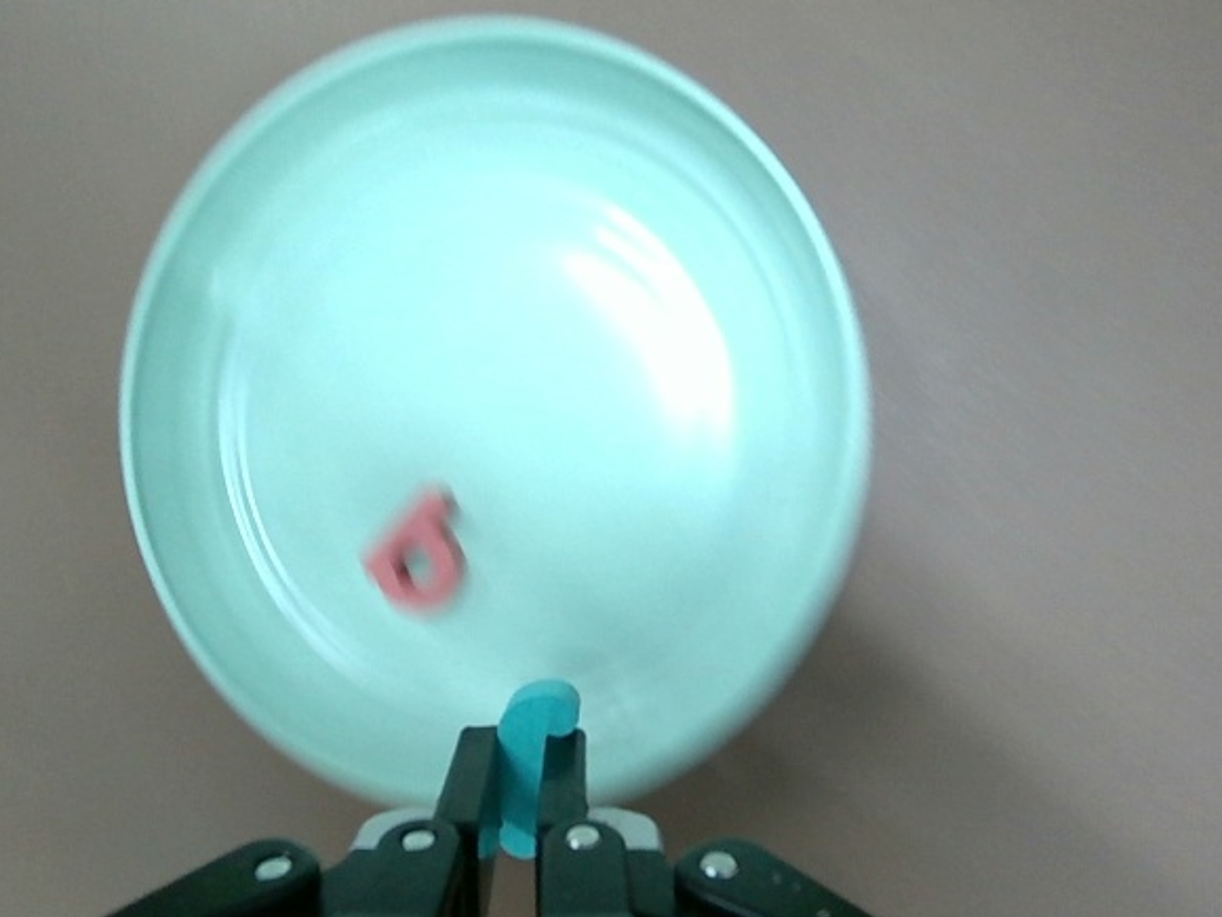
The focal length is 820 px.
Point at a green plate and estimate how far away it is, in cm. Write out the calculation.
Pixel: (734, 205)
Endpoints: (121, 411), (869, 411)
Span in the image = 869 - 121 = 748 px
True span ≈ 19.4 cm
Distance = focal length × true span / span in the image = 820 × 19.4 / 748 = 21.3 cm
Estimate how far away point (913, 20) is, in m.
0.199
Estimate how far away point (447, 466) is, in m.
0.221
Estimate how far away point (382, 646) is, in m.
0.226
